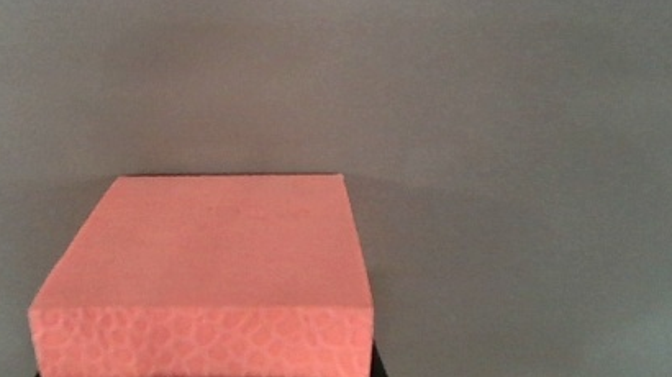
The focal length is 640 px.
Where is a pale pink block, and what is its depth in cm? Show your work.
Location: (200, 318)
Edges: (35, 345), (371, 345)
Apparent size = 371 - 35 = 336 px
Physical size ≈ 5.9 cm
Distance = focal length × physical size / apparent size = 640 × 5.9 / 336 = 11.2 cm
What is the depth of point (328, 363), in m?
0.111
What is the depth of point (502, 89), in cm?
15.3
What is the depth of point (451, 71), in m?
0.151
